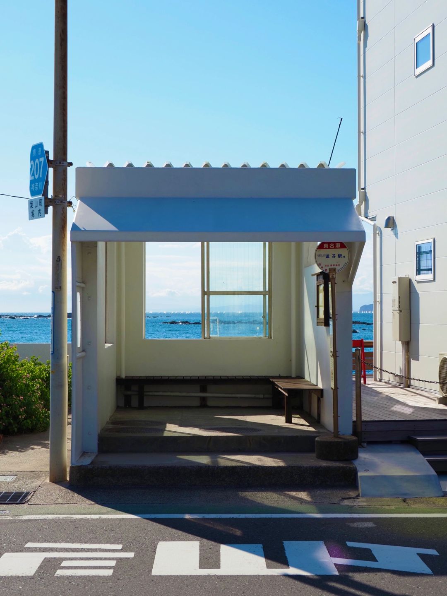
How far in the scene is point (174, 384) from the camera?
1010cm

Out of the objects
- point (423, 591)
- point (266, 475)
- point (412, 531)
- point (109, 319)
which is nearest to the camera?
point (423, 591)

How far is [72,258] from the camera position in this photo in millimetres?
6918

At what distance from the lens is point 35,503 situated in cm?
614

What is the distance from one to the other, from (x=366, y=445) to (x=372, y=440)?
5.1 inches

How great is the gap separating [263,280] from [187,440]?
3.89 meters

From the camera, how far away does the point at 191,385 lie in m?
10.2

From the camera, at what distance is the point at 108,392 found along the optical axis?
8.89 meters

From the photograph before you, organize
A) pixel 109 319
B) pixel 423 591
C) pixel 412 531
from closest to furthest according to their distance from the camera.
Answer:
pixel 423 591 < pixel 412 531 < pixel 109 319

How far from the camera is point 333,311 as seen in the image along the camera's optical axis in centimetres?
723

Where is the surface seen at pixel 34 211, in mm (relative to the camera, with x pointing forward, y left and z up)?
(6801, 2091, 958)

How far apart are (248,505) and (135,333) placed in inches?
189

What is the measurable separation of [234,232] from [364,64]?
8.79 m

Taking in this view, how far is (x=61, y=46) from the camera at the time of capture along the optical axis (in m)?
6.82

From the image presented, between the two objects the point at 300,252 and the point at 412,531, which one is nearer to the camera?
the point at 412,531

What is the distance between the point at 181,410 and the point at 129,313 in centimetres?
187

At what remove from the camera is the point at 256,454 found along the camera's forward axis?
24.5 feet

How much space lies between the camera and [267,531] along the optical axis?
539cm

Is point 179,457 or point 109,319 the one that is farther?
point 109,319

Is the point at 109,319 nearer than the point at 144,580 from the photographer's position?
No

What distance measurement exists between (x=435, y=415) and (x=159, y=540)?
445cm

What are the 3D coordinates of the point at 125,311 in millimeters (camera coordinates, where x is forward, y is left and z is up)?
(10375, 1649, -234)

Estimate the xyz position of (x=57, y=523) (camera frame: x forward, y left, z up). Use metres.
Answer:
(5.55, 1.49, -2.04)
